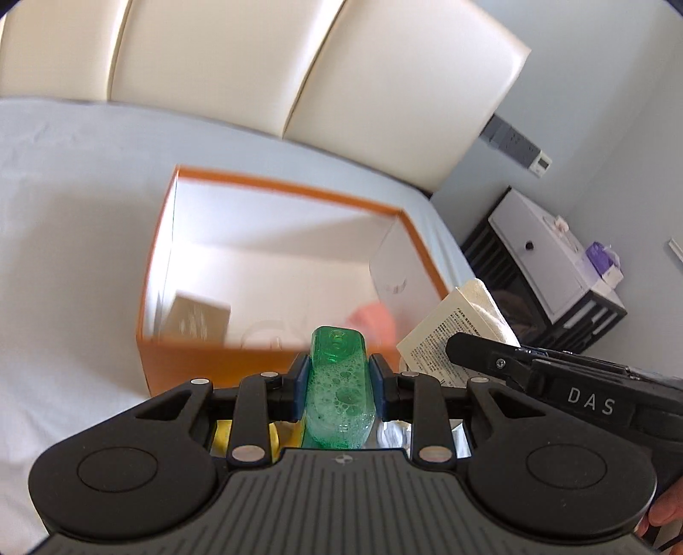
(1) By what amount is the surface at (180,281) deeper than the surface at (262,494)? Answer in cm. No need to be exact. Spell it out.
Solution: Twenty-nine centimetres
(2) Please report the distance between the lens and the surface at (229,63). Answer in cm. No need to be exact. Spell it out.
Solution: Fifty-three centimetres
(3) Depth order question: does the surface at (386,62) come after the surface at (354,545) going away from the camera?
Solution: Yes
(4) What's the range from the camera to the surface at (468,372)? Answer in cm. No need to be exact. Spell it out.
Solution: Sixteen centimetres
